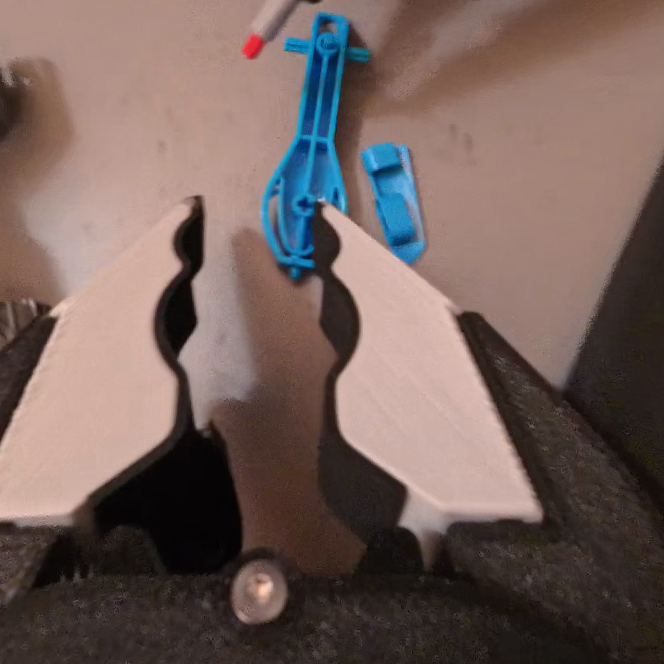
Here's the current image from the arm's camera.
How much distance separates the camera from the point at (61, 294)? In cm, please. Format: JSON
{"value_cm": 16.1}
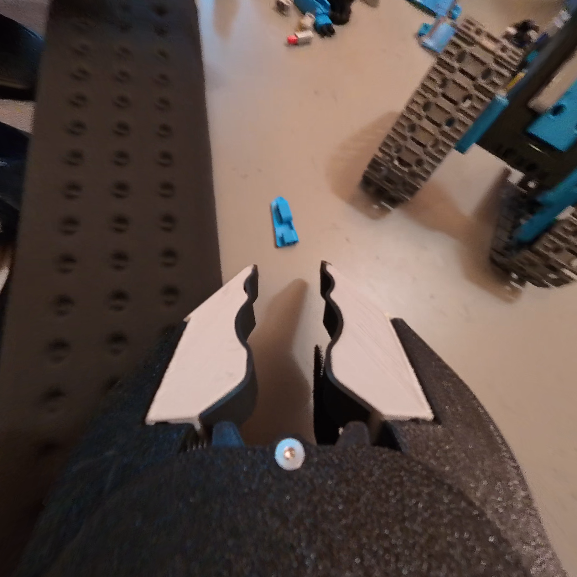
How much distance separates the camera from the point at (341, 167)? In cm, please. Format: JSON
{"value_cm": 20.1}
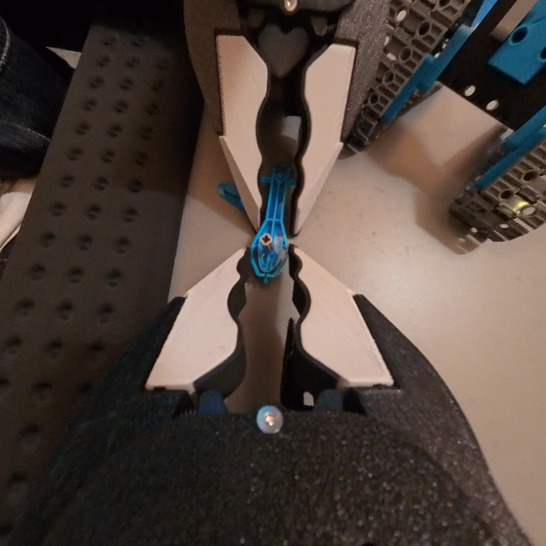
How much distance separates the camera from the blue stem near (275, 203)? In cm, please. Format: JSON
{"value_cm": 16.6}
